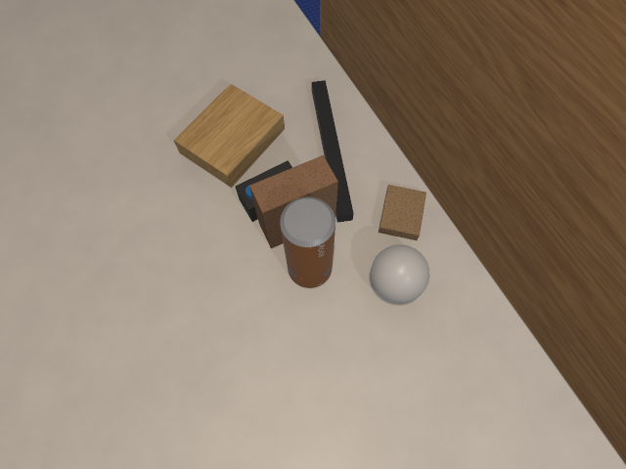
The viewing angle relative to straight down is 24°.
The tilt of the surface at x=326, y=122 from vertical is 89°.
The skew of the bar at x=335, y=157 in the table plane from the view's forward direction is 8°.
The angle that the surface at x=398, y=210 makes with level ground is 0°.
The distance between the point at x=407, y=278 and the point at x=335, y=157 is 196 millimeters.
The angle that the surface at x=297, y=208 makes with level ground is 1°.
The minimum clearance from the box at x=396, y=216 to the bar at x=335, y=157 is 34 millimeters.
